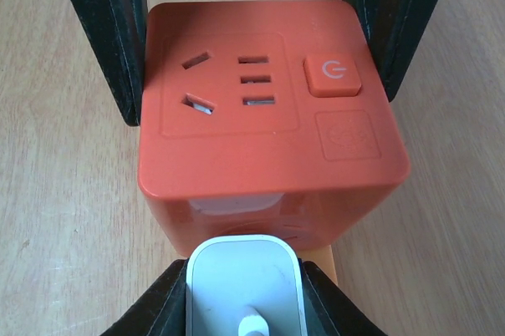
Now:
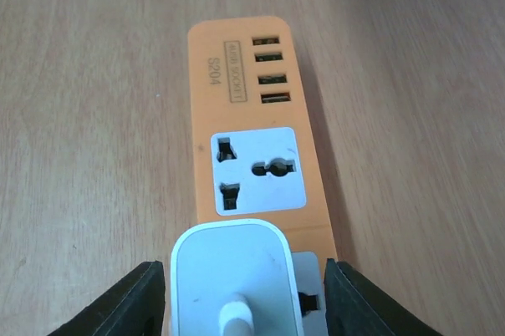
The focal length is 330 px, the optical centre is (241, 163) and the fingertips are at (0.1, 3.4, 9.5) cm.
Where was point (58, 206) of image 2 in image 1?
[61, 193]
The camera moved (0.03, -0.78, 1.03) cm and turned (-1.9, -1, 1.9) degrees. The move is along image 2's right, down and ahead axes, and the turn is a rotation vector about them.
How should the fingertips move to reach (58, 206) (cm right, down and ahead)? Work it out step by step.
Same point in image 1: (61, 193)
Lens distortion: small
Without the rotation = (61, 193) rotated by (1.9, 1, -1.9) degrees = (70, 188)
Shift in y = 188 - 206 = -18 px
Pixels from centre = 188 - 163 = 25 px
Depth = (focal length · move down - pixels from centre · move ahead) / shift = (330 · (-0.78) - 25 · 1.03) / (-18) = (-257.4 - 25.75) / (-18) = -283.15 / (-18) = 15.7 cm
Right of the camera = (x - centre x) · depth / focal length = (58 - 241) · 15.7 / 330 = -8.7 cm
Down from the camera = (y - centre y) · depth / focal length = (206 - 163) · 15.7 / 330 = 2.0 cm
From the fingertips = (right, down, depth) - fingertips = (-8.7, 2.0, 15.7) - (0.1, 3.4, 9.5) = (-8.8, -1.4, 6.2) cm
Between the fingers? no
